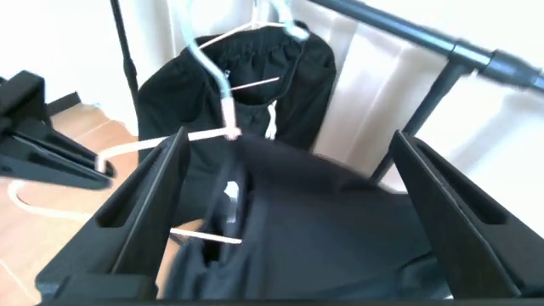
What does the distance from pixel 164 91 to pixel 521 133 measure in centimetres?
65.3

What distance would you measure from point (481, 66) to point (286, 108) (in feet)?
1.23

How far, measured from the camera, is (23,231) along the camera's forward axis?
3.638ft

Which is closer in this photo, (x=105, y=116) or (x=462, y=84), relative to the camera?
(x=462, y=84)

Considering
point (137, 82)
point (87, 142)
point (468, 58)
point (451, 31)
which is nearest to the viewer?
point (468, 58)

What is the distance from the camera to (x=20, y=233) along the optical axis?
110.4cm

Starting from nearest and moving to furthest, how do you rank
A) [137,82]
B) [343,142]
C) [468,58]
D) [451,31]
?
[468,58] → [451,31] → [343,142] → [137,82]

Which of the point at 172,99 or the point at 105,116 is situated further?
the point at 105,116

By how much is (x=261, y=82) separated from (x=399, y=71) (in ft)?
0.95

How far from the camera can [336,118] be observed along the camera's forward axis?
749 mm

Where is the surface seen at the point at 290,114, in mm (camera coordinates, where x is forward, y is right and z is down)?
(653, 46, -91)

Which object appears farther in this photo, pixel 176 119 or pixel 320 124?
pixel 320 124

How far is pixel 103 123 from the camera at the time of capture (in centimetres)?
169.4

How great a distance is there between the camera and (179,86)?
0.50 metres

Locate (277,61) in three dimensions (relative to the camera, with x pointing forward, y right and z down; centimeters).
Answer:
(56.2, 1.3, -18.7)

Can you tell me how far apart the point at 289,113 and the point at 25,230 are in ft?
4.02

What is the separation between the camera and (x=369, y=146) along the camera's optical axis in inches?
28.56

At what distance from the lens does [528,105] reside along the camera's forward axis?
0.47m

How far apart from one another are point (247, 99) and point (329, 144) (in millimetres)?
346

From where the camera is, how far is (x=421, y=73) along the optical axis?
0.54 meters

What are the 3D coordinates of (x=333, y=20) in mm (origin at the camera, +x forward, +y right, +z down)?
(584, 134, -282)

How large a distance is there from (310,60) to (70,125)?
1.67 meters

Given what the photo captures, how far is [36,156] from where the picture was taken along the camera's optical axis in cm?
15.5
